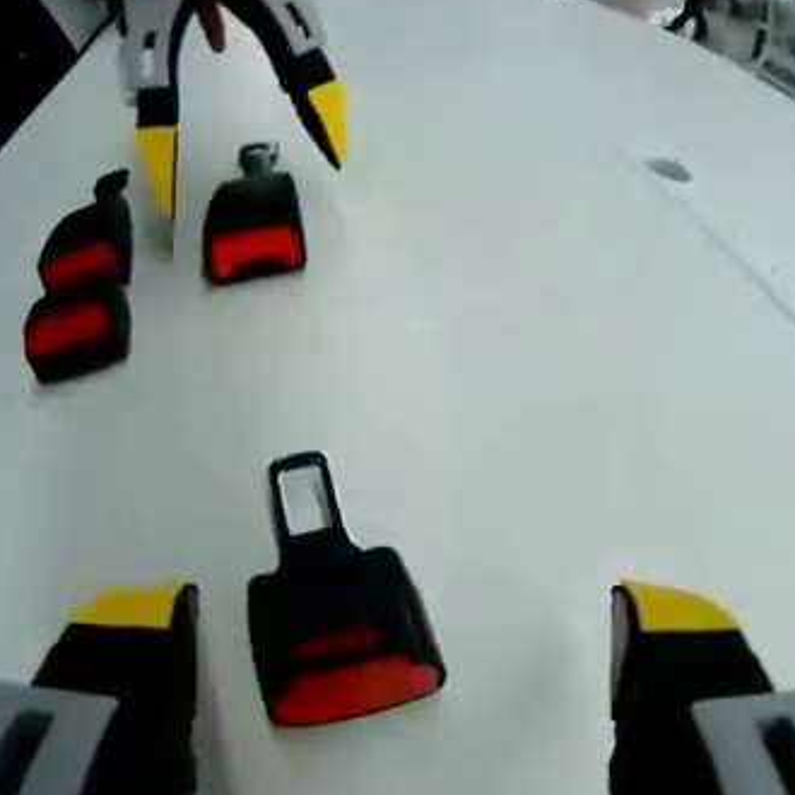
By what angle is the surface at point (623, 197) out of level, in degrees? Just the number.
0
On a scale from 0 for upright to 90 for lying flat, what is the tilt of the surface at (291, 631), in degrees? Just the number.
81
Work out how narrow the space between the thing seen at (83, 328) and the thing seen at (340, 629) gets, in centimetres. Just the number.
8.8
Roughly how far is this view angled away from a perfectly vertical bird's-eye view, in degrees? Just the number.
36
